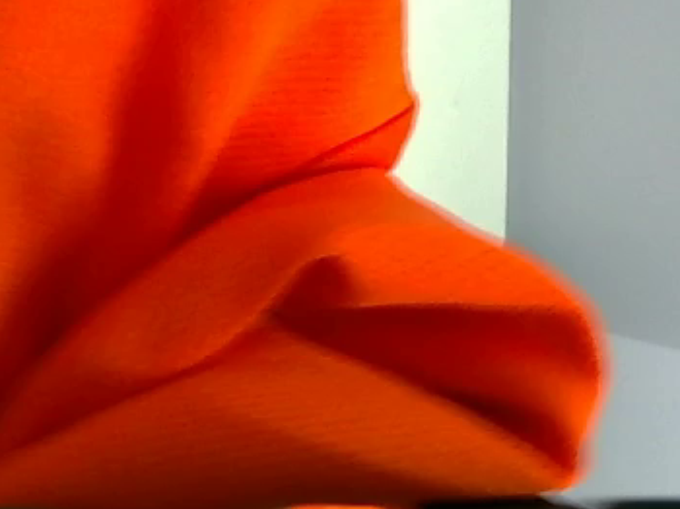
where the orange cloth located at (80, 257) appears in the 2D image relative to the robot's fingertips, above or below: above
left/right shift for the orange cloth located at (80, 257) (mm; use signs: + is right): -33
